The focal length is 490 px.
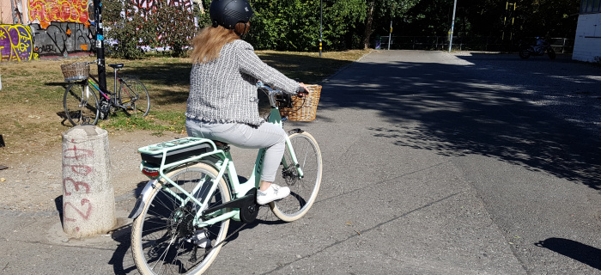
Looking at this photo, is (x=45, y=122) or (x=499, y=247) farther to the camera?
(x=45, y=122)

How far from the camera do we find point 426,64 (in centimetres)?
2520

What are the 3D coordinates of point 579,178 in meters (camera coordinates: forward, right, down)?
(5.94, 3.39, 0.50)

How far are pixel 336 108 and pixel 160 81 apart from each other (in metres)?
5.96

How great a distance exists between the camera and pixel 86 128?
3.97m

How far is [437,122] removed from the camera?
9289mm

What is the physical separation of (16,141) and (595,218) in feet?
24.3

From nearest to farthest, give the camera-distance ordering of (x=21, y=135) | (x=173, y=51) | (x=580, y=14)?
(x=21, y=135) → (x=173, y=51) → (x=580, y=14)

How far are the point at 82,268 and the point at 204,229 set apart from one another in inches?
38.0

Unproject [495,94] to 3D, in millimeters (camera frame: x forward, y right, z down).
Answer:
(13336, 5343, -1186)

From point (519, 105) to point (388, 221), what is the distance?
8263 mm

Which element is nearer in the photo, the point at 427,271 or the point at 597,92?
the point at 427,271

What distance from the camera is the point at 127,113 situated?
29.8ft

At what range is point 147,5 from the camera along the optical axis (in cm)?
2403

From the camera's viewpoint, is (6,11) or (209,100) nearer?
(209,100)

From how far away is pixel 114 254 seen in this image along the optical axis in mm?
3734

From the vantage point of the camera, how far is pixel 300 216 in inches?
177

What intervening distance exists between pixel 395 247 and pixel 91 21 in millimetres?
21537

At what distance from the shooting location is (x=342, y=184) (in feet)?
18.4

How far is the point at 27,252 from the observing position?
3.77m

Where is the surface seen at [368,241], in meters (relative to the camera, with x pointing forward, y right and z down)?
(4.07, 0.57, 0.87)

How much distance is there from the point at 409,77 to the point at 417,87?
3154 mm

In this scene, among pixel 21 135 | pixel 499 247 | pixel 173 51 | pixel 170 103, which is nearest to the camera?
pixel 499 247
